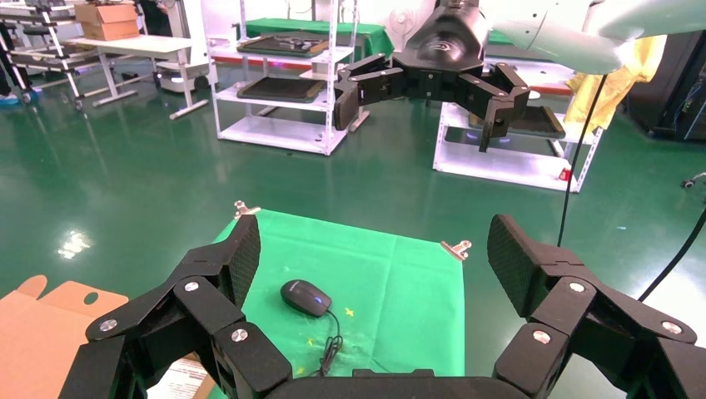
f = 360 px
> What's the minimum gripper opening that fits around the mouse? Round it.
5 cm.
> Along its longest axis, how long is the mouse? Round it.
9 cm.
